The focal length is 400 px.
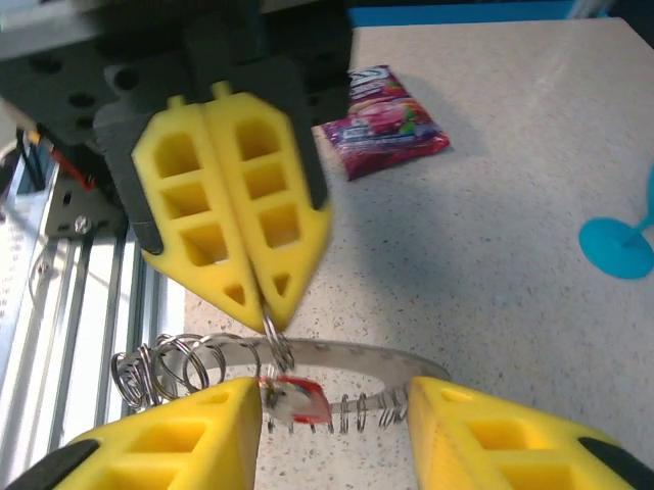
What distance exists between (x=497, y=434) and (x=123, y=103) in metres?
0.11

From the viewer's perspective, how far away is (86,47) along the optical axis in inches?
3.85

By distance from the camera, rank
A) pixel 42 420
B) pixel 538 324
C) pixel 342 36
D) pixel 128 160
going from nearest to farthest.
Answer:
pixel 128 160, pixel 342 36, pixel 42 420, pixel 538 324

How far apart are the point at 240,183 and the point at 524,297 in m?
0.34

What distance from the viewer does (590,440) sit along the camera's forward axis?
0.06 meters

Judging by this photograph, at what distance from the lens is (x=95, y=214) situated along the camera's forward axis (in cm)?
37.7

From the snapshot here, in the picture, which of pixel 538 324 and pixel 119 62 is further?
pixel 538 324

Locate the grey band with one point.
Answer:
[358, 359]

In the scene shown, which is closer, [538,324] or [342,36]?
[342,36]

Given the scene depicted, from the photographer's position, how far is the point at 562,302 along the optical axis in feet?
1.21

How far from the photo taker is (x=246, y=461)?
82 millimetres

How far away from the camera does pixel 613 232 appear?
413mm

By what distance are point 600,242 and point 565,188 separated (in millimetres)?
75

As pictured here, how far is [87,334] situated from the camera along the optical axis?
1.068 ft

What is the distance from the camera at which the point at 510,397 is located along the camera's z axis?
1.050 ft

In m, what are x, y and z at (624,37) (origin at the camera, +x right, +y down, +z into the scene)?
(0.471, -0.337, 0.630)

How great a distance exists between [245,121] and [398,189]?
0.34 meters

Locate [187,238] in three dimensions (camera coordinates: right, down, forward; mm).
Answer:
(-37, -3, 105)

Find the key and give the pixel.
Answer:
(298, 399)
